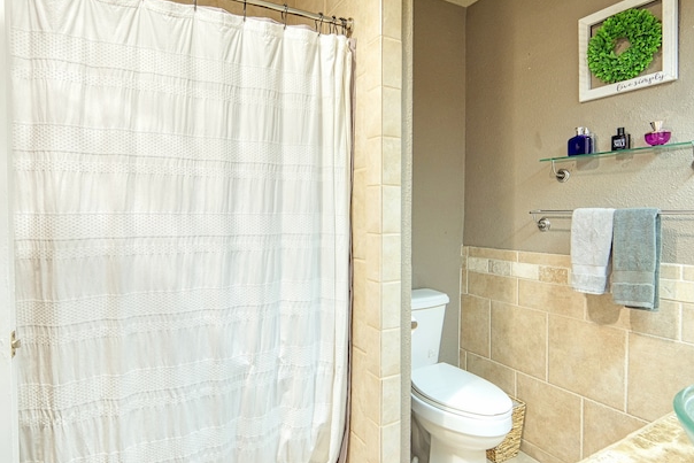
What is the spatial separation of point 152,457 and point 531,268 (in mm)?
1817

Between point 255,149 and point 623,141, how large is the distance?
1465mm

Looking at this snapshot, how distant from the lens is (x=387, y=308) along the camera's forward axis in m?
1.36

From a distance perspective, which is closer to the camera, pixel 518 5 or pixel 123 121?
pixel 123 121

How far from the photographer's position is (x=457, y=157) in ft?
7.53

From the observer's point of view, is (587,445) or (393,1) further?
(587,445)

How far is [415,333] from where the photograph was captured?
75.2 inches

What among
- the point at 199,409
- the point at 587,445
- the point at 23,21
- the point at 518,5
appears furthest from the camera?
the point at 518,5

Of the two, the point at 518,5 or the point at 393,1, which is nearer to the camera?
the point at 393,1

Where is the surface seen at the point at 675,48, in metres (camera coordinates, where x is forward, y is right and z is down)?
(1.41, 1.22, -0.68)

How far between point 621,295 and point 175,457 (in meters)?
1.72

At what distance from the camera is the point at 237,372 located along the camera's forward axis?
135cm

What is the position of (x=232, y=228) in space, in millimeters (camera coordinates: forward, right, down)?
(1333, -403, -12)

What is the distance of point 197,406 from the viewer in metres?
1.29

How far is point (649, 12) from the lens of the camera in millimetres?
1492

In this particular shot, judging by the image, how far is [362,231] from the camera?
1.46m

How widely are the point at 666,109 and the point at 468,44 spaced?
1.18 meters

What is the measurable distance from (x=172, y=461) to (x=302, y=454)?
1.51 feet

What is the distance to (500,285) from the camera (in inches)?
82.0

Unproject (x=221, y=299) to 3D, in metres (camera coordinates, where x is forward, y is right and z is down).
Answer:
(1.31, -0.44, 0.24)

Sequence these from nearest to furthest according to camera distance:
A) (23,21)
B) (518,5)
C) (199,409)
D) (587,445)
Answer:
(23,21) < (199,409) < (587,445) < (518,5)

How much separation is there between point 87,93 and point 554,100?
6.36 ft

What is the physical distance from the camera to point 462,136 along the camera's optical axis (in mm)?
2304
